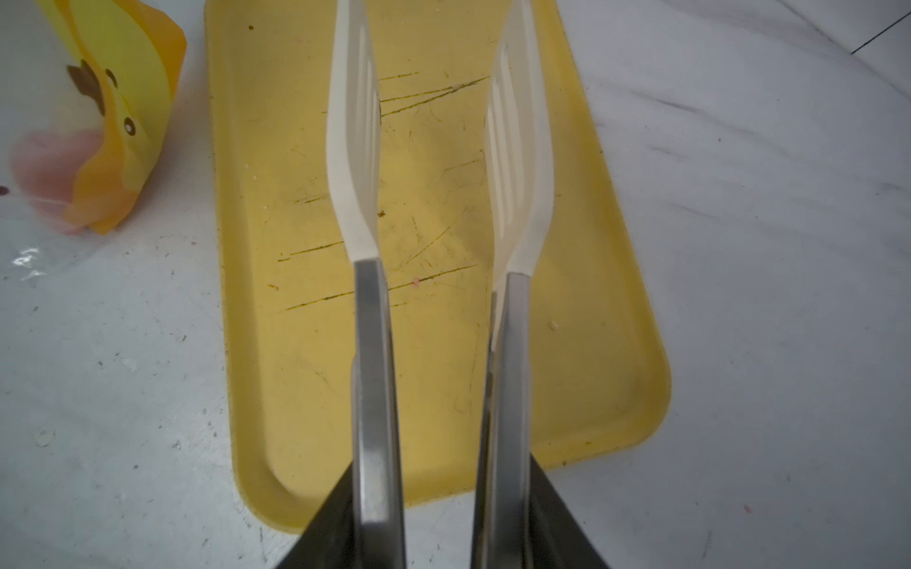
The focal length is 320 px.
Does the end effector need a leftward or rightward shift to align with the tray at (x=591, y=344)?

Right

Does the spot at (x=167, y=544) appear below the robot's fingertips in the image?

Yes

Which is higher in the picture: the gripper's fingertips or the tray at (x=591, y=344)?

The tray at (x=591, y=344)

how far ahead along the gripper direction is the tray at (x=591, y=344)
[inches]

3.3 inches

